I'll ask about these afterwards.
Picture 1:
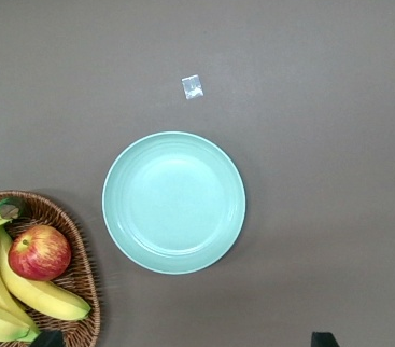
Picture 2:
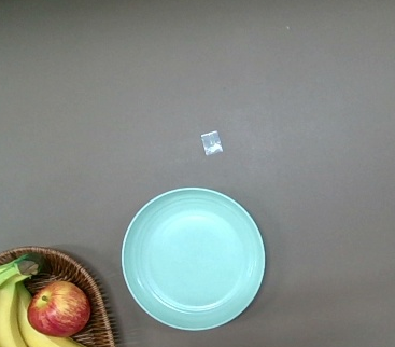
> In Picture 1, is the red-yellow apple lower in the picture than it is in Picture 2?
no
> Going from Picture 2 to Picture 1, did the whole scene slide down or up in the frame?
up
